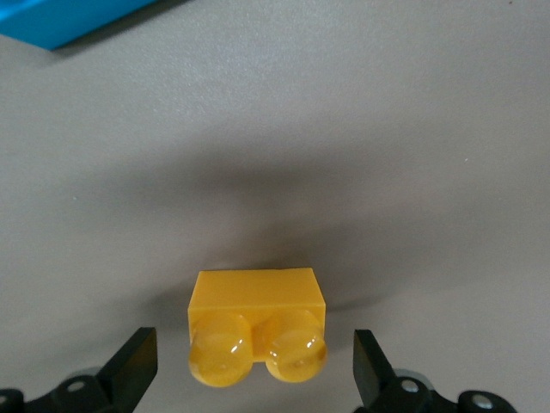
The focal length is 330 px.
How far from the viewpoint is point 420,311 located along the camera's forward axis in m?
0.200

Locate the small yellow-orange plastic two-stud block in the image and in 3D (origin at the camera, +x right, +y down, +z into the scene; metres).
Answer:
[256,324], at (-0.010, 0.052, 0.150)

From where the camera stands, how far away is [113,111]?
15.5 cm

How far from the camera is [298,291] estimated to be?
0.533ft

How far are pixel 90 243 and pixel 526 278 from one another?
0.824 ft

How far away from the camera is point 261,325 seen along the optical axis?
0.492 ft

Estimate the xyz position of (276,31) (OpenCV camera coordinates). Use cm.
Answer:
(-0.1, -8.2, 15.2)

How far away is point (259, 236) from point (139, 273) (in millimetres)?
67

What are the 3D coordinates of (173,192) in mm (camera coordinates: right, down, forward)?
(-53, -9, 167)

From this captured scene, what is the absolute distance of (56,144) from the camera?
0.156 meters

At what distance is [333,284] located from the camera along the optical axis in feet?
0.624

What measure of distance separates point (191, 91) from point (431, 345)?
20.4 cm

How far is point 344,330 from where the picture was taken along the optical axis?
19.9 centimetres

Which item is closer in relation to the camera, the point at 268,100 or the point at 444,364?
the point at 268,100

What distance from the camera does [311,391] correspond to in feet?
0.686

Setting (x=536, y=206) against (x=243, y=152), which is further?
(x=536, y=206)

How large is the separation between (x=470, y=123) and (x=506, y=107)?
0.020 m

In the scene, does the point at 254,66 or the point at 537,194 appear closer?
the point at 254,66
